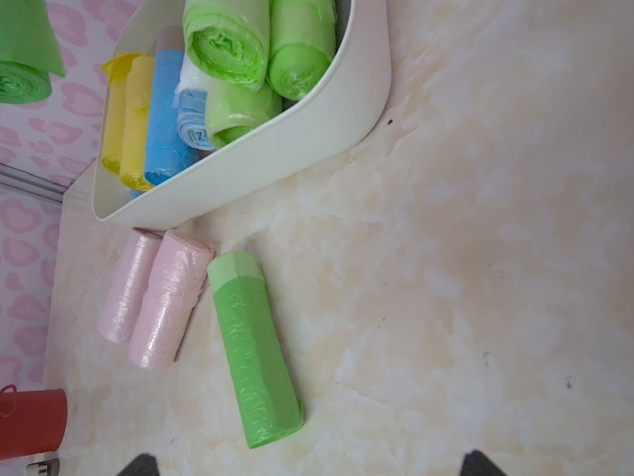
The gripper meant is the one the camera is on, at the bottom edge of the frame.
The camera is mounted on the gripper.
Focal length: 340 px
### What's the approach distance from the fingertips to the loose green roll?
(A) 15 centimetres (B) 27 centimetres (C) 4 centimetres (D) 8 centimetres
(A)

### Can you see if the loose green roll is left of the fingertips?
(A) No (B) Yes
(B)

